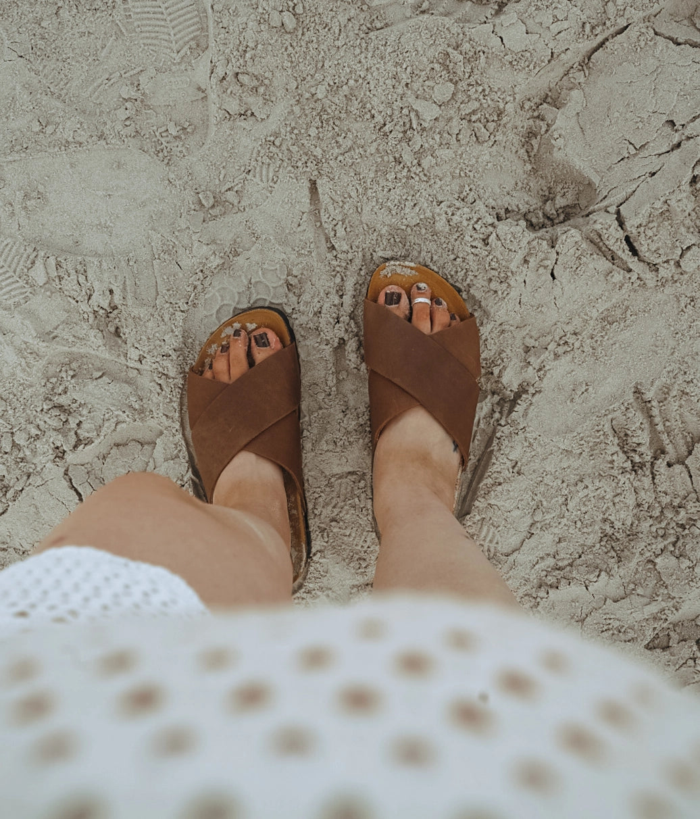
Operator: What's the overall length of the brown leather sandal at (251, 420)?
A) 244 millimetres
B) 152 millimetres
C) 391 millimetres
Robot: A)
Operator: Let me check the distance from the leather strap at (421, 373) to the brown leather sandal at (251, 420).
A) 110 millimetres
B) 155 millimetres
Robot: B)
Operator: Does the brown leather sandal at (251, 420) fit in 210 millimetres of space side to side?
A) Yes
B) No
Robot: A)
